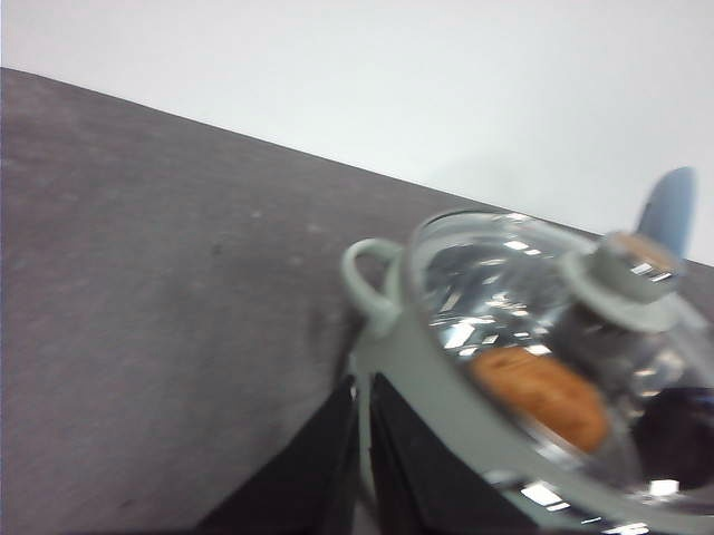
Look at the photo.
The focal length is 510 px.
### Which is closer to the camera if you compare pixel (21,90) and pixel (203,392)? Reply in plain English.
That would be pixel (203,392).

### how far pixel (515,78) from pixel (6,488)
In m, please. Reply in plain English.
About 0.701 meters apart.

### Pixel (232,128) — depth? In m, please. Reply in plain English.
Somewhere near 0.720 meters.

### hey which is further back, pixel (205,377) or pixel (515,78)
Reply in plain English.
Pixel (515,78), I'd say.

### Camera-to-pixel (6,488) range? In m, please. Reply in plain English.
0.265 meters, roughly.

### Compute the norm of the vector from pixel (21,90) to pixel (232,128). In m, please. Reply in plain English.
Close to 0.252 meters.

